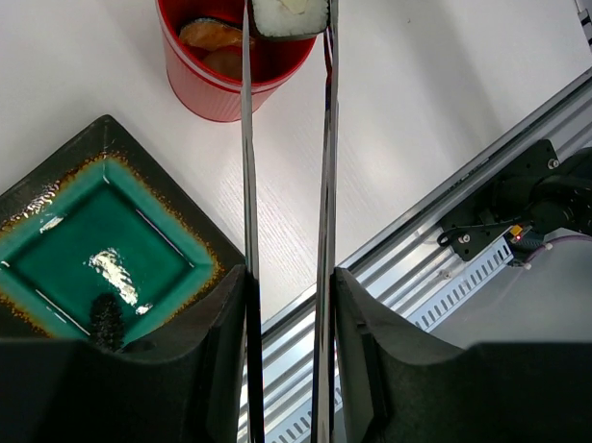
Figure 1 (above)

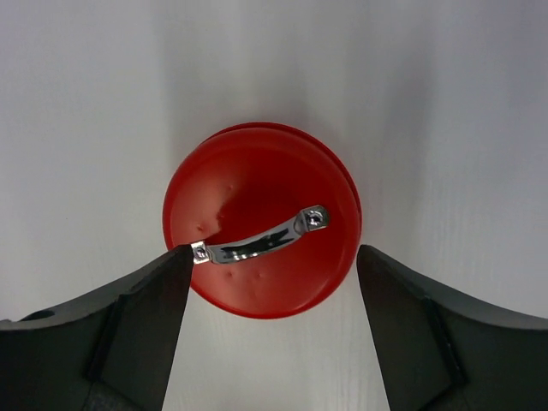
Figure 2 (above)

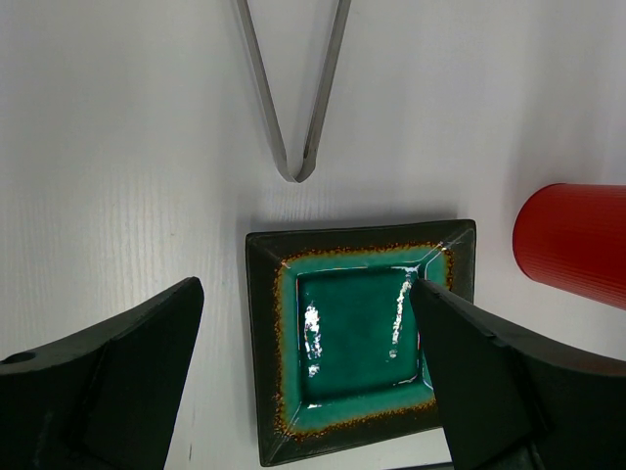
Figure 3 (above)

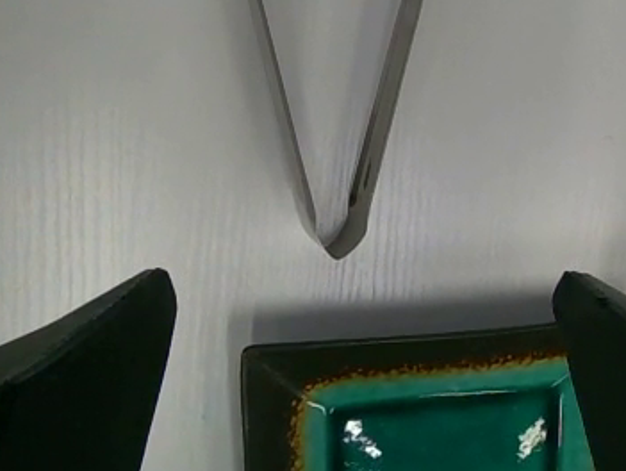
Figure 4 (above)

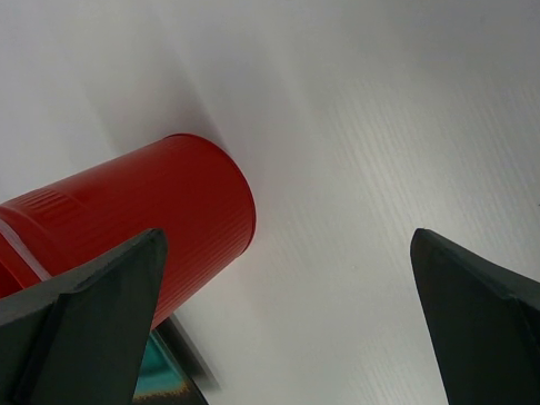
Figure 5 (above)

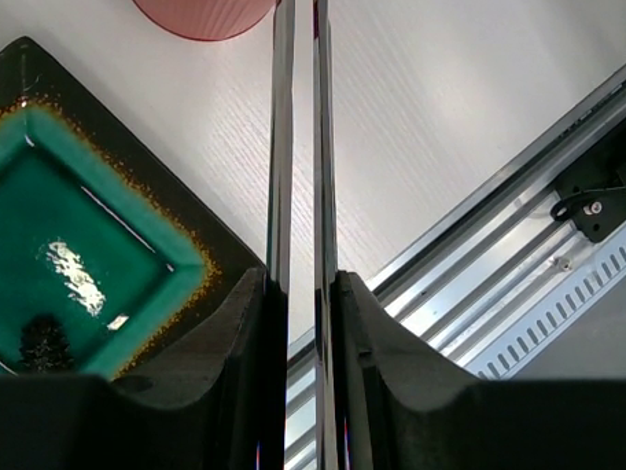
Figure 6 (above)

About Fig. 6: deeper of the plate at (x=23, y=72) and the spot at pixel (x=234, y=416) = plate at (x=23, y=72)
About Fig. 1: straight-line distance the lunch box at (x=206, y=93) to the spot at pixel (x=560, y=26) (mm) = 503
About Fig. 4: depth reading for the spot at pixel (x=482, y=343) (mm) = 328
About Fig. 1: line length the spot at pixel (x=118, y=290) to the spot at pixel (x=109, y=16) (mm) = 259
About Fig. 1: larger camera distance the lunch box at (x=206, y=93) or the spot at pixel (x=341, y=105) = spot at pixel (x=341, y=105)
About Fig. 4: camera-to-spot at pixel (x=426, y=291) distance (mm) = 345
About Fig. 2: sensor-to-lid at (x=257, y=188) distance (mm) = 163
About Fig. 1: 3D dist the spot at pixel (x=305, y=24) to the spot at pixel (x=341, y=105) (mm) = 236
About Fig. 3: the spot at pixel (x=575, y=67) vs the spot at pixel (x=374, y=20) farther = spot at pixel (x=575, y=67)
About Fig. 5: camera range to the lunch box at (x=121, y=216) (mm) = 232
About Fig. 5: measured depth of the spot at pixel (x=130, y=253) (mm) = 120
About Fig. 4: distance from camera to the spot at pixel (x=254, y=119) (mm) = 316
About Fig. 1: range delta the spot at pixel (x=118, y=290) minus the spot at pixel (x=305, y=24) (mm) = 172
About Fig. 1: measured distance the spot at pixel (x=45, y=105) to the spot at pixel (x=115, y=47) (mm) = 83
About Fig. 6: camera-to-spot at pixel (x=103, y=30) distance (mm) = 326
